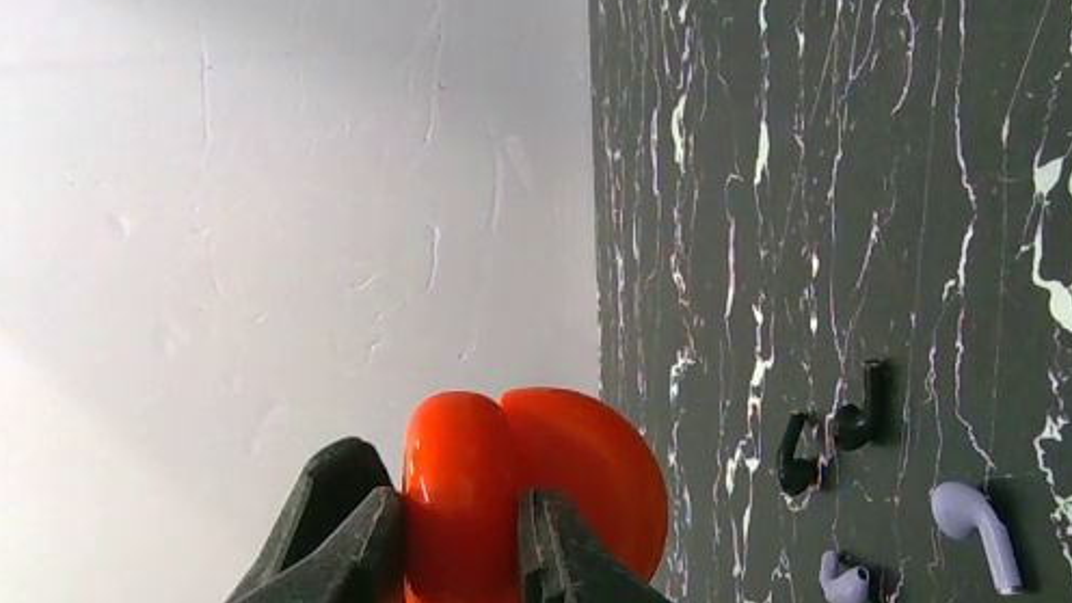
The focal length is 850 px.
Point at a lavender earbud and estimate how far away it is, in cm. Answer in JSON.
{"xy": [965, 511], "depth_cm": 22.2}
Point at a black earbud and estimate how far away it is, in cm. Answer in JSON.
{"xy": [859, 424], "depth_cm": 27.9}
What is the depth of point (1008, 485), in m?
0.215
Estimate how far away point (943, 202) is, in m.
0.234
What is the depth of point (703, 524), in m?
0.488
